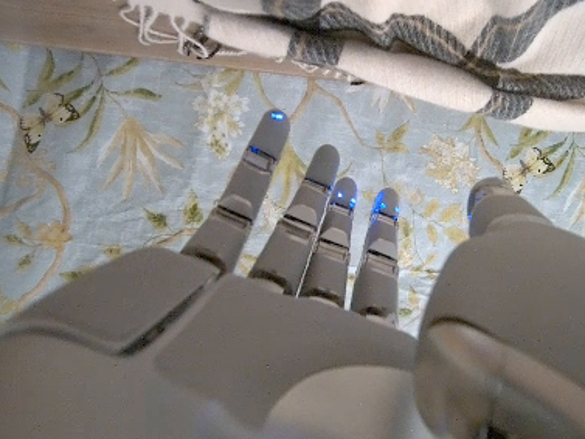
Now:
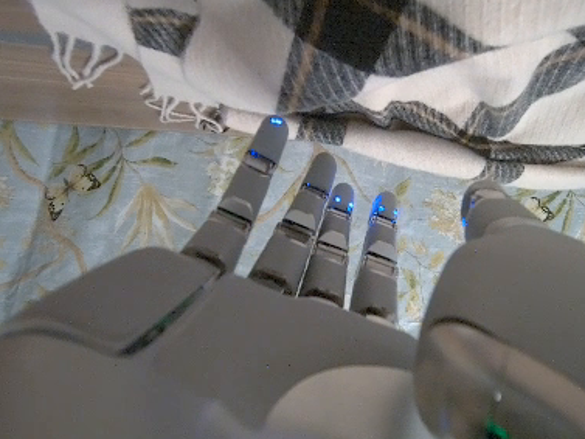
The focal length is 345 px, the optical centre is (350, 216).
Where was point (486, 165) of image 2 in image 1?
[492, 95]
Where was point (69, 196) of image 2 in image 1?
[45, 127]
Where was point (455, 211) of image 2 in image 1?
[454, 159]
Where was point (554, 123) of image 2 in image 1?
[571, 45]
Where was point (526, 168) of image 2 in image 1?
[535, 102]
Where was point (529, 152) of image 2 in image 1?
[539, 85]
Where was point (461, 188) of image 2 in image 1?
[461, 135]
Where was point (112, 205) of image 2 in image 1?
[93, 138]
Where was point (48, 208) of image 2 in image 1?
[24, 139]
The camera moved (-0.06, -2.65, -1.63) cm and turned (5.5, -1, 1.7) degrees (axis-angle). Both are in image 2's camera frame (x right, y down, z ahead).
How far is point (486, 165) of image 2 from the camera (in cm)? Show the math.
Match in image 1: (492, 95)
Lens distortion: small, but non-square pixels can throw off triangulation
Depth by eye ≈ 31.9 cm
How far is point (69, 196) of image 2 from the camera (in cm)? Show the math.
Match in image 1: (45, 127)
Lens distortion: small, but non-square pixels can throw off triangulation
Depth by eye ≈ 49.0 cm
